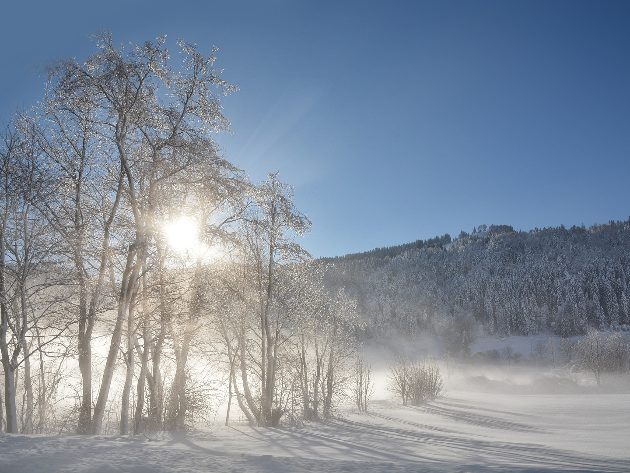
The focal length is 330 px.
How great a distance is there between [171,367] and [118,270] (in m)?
6.88

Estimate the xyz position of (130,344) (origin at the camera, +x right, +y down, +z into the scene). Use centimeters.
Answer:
(-432, 253, 760)

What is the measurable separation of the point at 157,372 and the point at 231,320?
12.5 feet

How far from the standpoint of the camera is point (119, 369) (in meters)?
10.5

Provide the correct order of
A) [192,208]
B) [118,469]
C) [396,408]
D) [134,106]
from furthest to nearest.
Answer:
[396,408], [192,208], [134,106], [118,469]

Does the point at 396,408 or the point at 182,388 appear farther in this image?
the point at 396,408

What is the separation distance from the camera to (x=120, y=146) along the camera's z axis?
7.49 meters

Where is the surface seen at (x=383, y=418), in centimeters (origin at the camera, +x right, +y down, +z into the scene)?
(475, 1274, 2351)

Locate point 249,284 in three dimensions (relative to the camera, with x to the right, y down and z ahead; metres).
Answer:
(-2.77, 2.02, 13.78)

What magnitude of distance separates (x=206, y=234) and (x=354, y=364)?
28040 millimetres

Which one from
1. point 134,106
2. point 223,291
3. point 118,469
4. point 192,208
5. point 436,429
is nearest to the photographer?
point 118,469

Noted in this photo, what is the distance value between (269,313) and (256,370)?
3215 mm

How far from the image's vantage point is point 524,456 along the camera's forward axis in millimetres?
7472

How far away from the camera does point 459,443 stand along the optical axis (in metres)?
11.5

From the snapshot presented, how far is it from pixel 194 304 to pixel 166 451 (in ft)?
17.6

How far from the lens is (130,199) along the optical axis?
7.77 metres

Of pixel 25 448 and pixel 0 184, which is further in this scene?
pixel 0 184

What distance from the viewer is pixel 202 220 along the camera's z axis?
994 centimetres

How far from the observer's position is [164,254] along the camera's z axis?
8377 millimetres

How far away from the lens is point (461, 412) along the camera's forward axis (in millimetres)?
32251

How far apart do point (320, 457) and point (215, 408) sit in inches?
835

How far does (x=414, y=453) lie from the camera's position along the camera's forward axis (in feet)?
16.1

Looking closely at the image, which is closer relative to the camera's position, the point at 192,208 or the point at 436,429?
the point at 192,208
